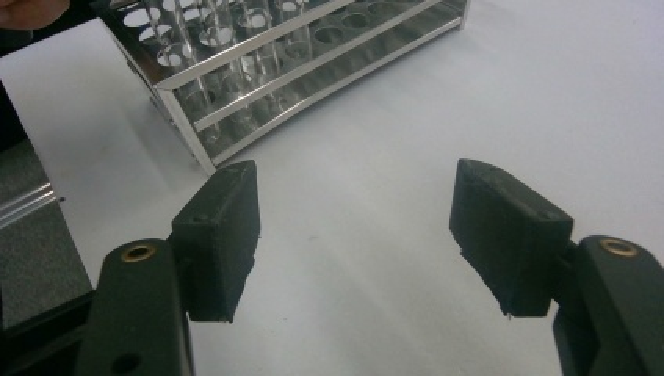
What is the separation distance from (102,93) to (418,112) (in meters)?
0.245

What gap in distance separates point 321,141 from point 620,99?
0.677 ft

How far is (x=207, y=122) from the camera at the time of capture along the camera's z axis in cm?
18.6

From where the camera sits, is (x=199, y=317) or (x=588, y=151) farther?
(x=588, y=151)

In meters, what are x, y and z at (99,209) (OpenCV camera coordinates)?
(-0.141, 0.013, 0.205)

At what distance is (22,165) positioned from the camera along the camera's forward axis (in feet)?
3.667

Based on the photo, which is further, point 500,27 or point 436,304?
point 500,27

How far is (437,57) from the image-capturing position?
0.884ft

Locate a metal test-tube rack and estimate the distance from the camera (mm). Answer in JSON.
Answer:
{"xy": [298, 54], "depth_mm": 210}

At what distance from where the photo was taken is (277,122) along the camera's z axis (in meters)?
0.223

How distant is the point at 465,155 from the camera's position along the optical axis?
8.33 inches

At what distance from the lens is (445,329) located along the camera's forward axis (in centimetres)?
15.5

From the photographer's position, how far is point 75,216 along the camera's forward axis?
0.204 metres

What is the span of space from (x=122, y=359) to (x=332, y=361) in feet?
0.392

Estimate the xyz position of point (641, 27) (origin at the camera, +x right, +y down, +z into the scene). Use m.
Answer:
(0.251, -0.130, 0.275)

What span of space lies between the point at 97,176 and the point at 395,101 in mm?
206

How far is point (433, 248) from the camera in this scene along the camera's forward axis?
178 mm

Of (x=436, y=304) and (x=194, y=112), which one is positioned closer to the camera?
(x=436, y=304)
